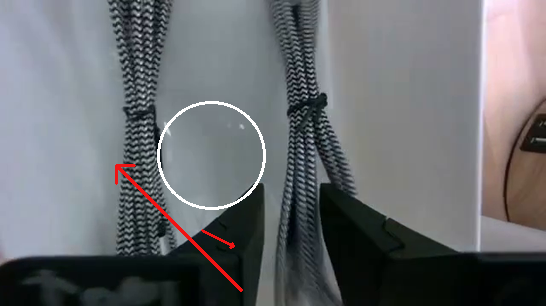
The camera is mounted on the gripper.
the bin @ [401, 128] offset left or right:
6.5 cm right.
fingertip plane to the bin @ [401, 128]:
6.2 cm.
